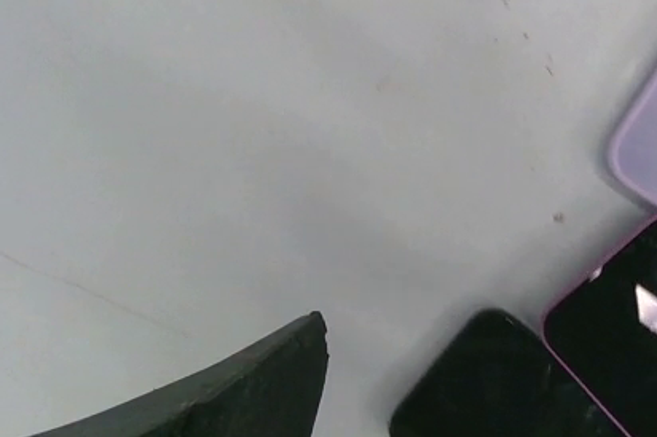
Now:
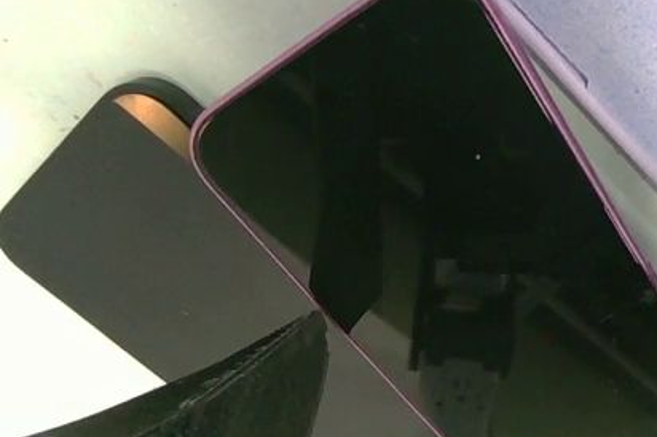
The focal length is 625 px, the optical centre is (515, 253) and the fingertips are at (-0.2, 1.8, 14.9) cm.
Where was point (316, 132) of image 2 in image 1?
[604, 313]
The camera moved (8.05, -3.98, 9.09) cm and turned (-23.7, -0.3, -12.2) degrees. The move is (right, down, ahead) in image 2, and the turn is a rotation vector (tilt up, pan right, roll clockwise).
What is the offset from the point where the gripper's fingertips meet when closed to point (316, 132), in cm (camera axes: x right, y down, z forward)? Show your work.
In image 1: (604, 313)
Lens distortion: small
Corrected for the turn = (604, 313) rotated by (23.7, 0.3, 12.2) degrees = (624, 69)
Shift in x = 624 - 316 = 308 px
Pixels from centre = 624 - 515 = 109 px
Depth = (focal length × move right - pixels from centre × move ahead) / shift = (625 × 8.05 - 109 × 9.09) / 308 = (5031.25 - 990.81) / 308 = 4040.44 / 308 = 13.1 cm
Right of the camera = (x - centre x) × depth / focal length = (316 - 515) × 13.1 / 625 = -4.2 cm
Down from the camera = (y - centre y) × depth / focal length = (132 - 253) × 13.1 / 625 = -2.5 cm
From the fingertips = (right, down, depth) - fingertips = (-4.2, -2.5, 13.1) - (-0.2, 1.8, 14.9) = (-4.0, -4.3, -1.8) cm
Between the fingers? no
